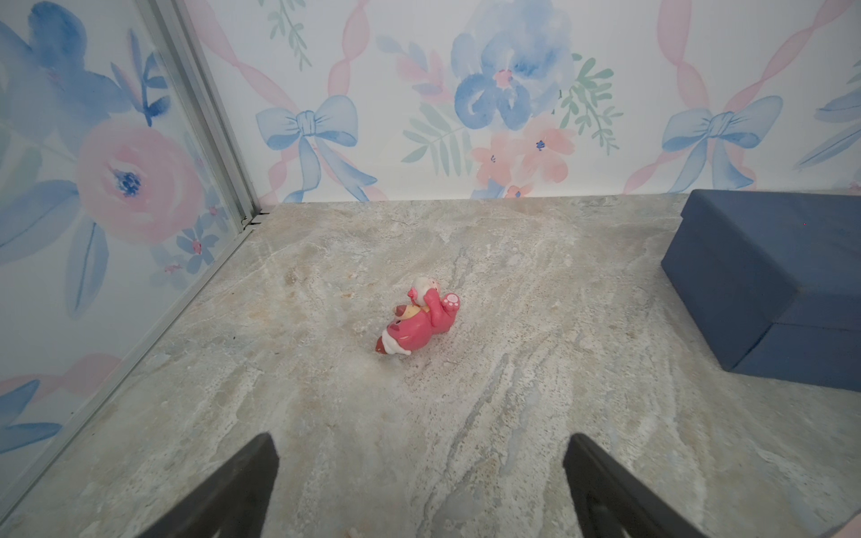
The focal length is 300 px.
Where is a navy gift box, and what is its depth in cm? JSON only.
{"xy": [760, 264], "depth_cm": 19.6}
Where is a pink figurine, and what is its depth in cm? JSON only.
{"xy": [426, 318], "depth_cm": 22.7}
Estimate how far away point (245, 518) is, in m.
0.080
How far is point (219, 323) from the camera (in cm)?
27.7
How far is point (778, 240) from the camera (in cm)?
20.5
